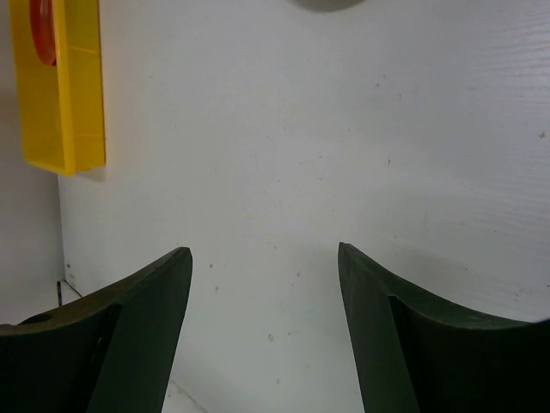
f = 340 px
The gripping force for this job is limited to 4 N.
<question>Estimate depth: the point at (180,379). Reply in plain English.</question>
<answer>The estimated depth of the point at (180,379) from the camera is 47.2 centimeters.</answer>
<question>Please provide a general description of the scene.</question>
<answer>The view looks down on a pale, mostly bare surface with small dark specks and marks. A yellow container with a red item inside is at the upper left, and part of a rounded, dark shape is visible at the top edge. Two black gripper fingers extend into view from the lower corners.</answer>
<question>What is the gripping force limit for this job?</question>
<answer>The gripping force limit for this job is 4 N.</answer>
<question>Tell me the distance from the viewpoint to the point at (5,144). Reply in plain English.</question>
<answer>From the lens, the point at (5,144) is about 67.3 centimeters away.</answer>
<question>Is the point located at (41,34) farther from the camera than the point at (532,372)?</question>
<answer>yes</answer>
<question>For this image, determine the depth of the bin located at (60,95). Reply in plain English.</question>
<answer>The camera sees the bin located at (60,95) at a depth of 47.5 centimeters.</answer>
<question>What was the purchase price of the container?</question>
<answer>The price of the container cannot be determined from the photo.</answer>
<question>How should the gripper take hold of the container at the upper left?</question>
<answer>It should grip one of the container's side walls gently and keep it level so that the contents do not spill.</answer>
